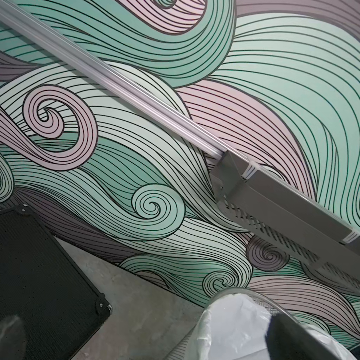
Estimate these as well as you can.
<question>Side offset from my fingertips to the case at (10, 263)? In cm, please. Use a full sentence.</question>
<answer>The left-right offset of the case at (10, 263) with respect to the end effector is 24.4 cm to the left.</answer>
<question>Give the along-axis distance from the fingertip plane to the case at (10, 263). In cm, please. Use a full sentence.</question>
<answer>For the fingertips to be even with the case at (10, 263), the arm must advance 27.5 cm.</answer>
